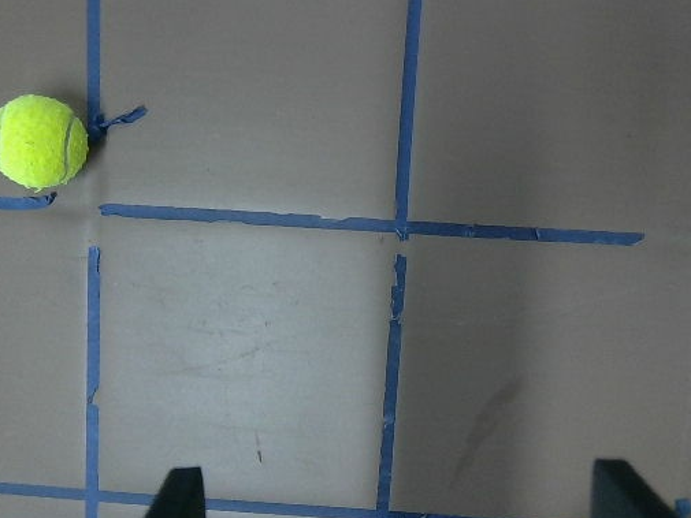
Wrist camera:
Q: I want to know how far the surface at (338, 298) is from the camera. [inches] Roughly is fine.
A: 20 inches
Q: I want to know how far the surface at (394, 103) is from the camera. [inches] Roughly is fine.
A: 19 inches
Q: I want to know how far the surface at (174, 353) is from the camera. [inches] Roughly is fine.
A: 20 inches
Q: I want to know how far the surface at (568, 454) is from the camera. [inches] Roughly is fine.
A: 20 inches
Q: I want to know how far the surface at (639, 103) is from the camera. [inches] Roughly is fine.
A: 18 inches
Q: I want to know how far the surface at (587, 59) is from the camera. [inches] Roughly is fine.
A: 18 inches
